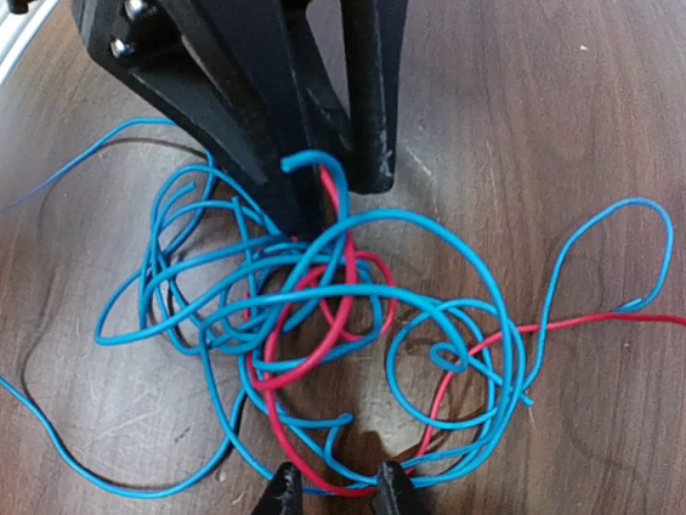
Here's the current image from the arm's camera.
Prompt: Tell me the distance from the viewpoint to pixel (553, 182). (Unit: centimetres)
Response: 13.9 centimetres

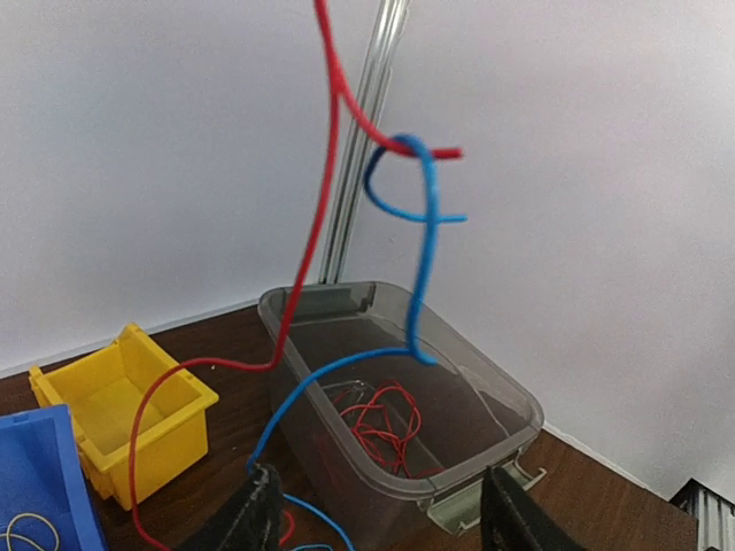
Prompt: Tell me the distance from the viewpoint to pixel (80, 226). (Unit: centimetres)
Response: 34.8 centimetres

